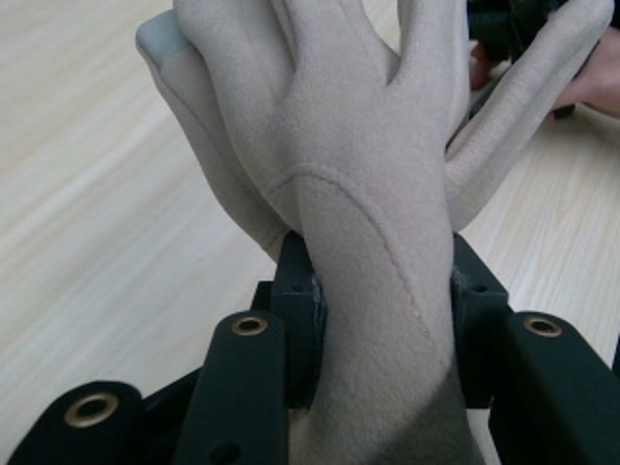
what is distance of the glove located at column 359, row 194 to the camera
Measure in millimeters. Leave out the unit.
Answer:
84
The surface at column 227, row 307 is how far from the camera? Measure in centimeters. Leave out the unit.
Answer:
25.9
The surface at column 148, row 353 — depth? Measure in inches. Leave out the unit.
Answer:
9.5
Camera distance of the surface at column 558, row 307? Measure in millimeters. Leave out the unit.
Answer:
291
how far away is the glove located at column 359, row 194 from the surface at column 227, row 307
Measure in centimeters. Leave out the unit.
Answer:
19.3
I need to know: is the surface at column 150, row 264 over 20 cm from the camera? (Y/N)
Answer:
Y
